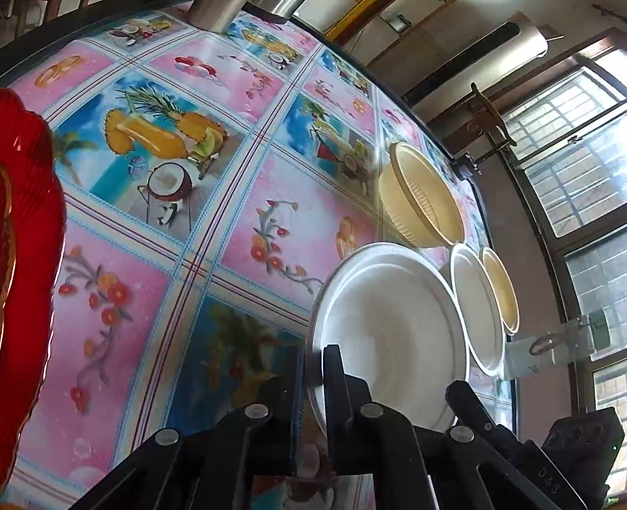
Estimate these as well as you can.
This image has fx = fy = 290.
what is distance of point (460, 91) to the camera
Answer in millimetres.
1650 millimetres
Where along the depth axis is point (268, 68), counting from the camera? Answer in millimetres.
316 millimetres
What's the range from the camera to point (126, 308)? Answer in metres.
0.124 metres
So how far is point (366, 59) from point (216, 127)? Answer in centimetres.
230.1 centimetres
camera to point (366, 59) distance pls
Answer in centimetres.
192.9 centimetres
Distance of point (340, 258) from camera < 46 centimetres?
Yes
